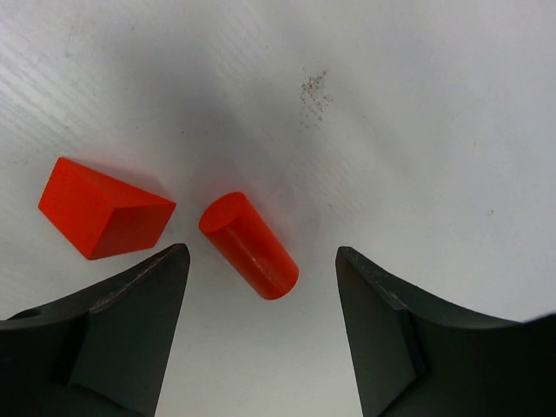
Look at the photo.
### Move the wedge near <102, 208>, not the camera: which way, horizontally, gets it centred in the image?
Right.

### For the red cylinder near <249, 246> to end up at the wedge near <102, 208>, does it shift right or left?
Left.

